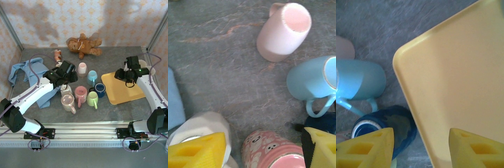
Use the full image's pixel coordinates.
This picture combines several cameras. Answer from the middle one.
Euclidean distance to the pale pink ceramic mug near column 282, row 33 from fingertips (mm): 168
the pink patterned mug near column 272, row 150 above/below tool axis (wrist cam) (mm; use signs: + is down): 75
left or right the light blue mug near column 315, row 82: right
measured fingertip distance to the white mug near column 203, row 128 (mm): 89
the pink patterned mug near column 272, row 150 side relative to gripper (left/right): right
